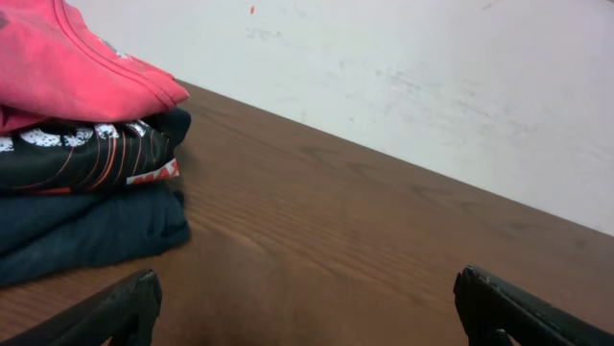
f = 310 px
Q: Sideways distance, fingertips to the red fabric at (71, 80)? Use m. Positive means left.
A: 0.160
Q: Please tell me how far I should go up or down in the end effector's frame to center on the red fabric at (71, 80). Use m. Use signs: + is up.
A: 0.037
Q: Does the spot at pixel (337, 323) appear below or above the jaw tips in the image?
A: below
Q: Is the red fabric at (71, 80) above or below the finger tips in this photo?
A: above
